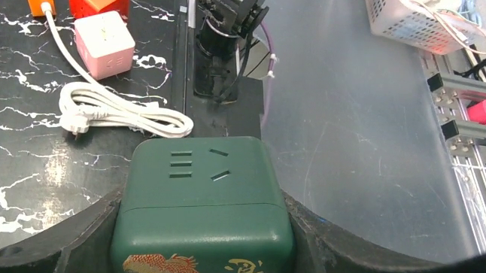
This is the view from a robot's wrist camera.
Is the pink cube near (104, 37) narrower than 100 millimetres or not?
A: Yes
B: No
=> A: Yes
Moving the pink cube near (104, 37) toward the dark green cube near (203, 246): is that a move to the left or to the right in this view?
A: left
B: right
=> B: right
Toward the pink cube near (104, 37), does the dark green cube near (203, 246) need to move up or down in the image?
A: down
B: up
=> B: up
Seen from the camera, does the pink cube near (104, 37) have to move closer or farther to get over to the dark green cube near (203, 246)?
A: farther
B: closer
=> B: closer
